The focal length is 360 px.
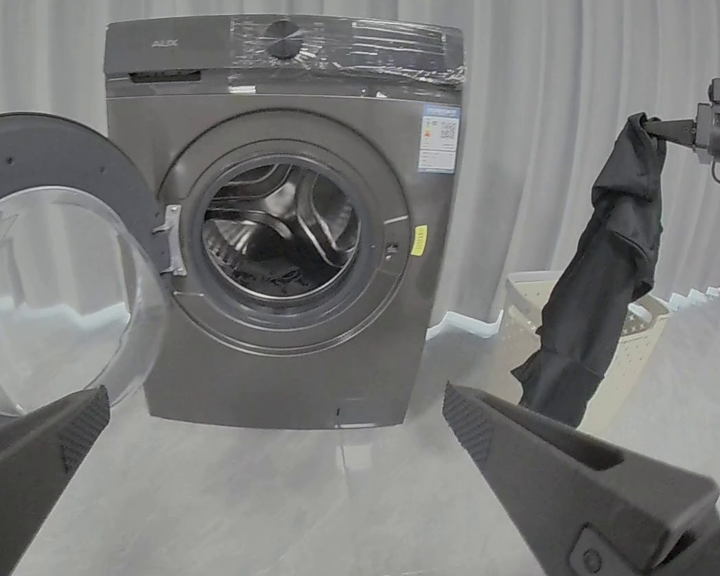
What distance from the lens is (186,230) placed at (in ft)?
1.816

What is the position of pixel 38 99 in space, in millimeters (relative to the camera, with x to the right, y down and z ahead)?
(-888, -505, 636)

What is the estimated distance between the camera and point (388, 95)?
509mm

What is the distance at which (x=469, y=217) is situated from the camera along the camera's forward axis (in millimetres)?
1164

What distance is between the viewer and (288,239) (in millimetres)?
894

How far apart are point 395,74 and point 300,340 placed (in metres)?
0.505

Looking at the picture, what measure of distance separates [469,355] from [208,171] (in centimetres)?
97.4

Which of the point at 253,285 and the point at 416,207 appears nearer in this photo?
the point at 416,207

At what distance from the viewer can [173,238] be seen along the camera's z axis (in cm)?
55.4

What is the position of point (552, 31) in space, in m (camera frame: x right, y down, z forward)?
(0.651, -0.740, 0.893)

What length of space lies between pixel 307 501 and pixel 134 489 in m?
0.343

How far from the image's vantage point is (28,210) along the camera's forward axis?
0.867 ft

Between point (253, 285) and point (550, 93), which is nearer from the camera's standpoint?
point (253, 285)

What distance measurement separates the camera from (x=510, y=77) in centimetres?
95.2

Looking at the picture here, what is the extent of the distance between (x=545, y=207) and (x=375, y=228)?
2.719ft

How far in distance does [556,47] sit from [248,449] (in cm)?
140.5

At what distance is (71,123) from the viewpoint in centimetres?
30.3

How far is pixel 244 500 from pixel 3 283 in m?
0.599

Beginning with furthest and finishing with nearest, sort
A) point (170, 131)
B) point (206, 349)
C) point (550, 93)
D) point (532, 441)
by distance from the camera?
point (550, 93) → point (206, 349) → point (170, 131) → point (532, 441)

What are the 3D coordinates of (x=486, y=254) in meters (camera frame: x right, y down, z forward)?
(0.432, -0.102, 1.216)

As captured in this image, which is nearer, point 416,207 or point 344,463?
point 416,207

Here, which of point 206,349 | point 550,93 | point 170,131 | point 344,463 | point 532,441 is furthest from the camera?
point 550,93

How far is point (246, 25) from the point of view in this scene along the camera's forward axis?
16.37 inches
